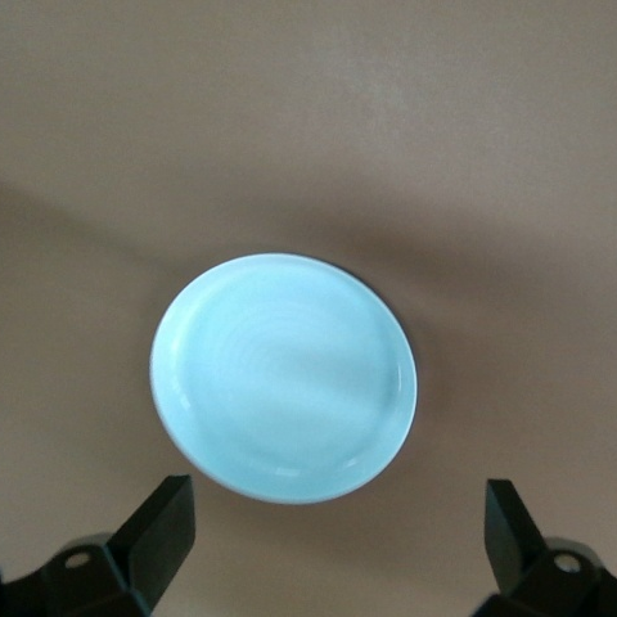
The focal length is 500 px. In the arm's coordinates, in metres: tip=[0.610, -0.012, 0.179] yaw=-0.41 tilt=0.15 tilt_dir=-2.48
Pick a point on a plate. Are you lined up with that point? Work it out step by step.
Plate: at (284, 373)
Going straight down, the gripper lands at: (377, 333)
Offset right in the picture: about -0.068 m
Offset up in the picture: about -0.032 m
Picture right, in the arm's axes = (cos(yaw), sin(yaw)) = (cos(-0.41), sin(-0.41)) = (0.917, -0.399)
Picture up, in the arm's axes = (-sin(yaw), cos(yaw)) = (0.399, 0.917)
Move = offset right * picture right + offset up * picture up = -0.068 * (0.917, -0.399) + (-0.032) * (0.399, 0.917) = (-0.075, -0.002) m
Goal = tip + move = (0.610, -0.012) + (-0.075, -0.002) = (0.535, -0.014) m
Length of the move = sqrt((-0.075)^2 + (-0.002)^2) = 0.075 m
Lined up (within 0.02 m)? 0.075 >= 0.02, so no
